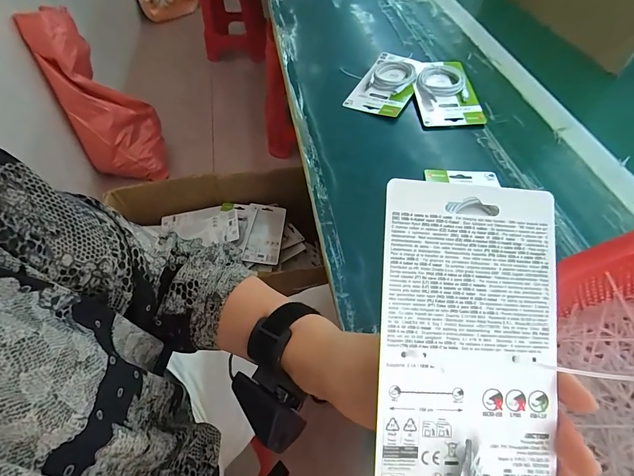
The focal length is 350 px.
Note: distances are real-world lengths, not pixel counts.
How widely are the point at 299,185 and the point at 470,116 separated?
0.437m

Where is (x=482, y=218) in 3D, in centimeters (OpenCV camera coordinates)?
(9.4, -1.1, 19.7)

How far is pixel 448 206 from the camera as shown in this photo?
195 millimetres

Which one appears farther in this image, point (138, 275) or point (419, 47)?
point (419, 47)

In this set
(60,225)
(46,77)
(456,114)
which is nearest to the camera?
(60,225)

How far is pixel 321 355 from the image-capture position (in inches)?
9.02

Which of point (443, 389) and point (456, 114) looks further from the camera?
point (456, 114)

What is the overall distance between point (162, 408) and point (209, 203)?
0.753 meters

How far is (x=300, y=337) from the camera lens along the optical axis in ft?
0.809

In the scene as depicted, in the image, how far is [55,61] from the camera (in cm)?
118.8

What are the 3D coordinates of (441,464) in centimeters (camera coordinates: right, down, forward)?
(6.6, 12.1, 18.4)

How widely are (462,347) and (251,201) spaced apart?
0.825 m

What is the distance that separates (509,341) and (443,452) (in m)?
0.070

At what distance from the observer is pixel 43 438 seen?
173 millimetres

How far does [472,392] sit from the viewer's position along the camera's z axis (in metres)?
0.188

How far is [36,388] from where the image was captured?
0.574 ft

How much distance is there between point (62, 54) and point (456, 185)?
1529 mm

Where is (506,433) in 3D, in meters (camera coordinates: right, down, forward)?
(0.103, 0.106, 0.188)

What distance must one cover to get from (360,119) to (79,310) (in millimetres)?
507

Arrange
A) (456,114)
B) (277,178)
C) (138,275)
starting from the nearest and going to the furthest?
1. (138,275)
2. (456,114)
3. (277,178)

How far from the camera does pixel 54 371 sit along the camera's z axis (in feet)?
0.599

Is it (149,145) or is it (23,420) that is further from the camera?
(149,145)

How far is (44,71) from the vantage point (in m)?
1.227
